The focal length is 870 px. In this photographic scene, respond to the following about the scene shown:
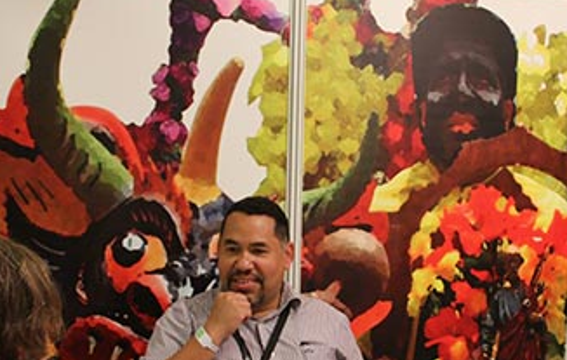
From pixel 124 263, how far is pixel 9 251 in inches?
70.2

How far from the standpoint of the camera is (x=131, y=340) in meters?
3.01

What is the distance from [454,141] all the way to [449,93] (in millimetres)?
185

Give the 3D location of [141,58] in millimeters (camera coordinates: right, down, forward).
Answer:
(-468, -403, 3010)

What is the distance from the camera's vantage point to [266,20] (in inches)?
122

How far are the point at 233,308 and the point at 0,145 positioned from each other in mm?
958

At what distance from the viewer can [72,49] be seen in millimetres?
2947

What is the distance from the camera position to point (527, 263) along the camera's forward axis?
11.2ft

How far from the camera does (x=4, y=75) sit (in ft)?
9.50

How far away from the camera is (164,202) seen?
304 cm

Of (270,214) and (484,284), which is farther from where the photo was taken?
(484,284)

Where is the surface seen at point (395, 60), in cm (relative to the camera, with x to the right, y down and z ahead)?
(42, -44, 323)

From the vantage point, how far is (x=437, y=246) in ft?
10.8

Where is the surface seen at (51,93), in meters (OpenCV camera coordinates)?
(-0.74, -0.28, 2.93)

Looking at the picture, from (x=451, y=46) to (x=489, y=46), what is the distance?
0.52 ft

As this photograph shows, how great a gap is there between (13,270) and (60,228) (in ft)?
5.86

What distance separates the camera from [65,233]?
2.96m

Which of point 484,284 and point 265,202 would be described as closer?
point 265,202

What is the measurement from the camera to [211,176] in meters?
3.08

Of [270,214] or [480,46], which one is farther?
[480,46]

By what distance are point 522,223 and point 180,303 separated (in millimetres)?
1443
